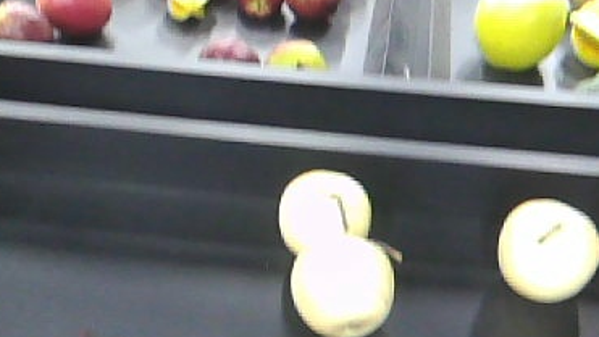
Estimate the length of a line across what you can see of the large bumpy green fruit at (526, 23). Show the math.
Real size ≈ 10.6 cm
Edges: (474, 13), (563, 31)
Size in pixels = √((563 - 474)² + (31 - 13)²) = 91 px
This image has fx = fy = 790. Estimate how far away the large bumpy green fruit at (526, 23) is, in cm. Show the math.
Depth = focal length · real size / size in pixels = 790 · 10.6 / 91 = 92.0 cm
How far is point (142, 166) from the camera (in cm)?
78.5
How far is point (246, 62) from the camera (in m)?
0.885
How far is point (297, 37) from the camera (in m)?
1.055
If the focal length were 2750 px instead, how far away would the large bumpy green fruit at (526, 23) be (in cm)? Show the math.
Depth = focal length · real size / size in pixels = 2750 · 10.6 / 91 = 320.3 cm
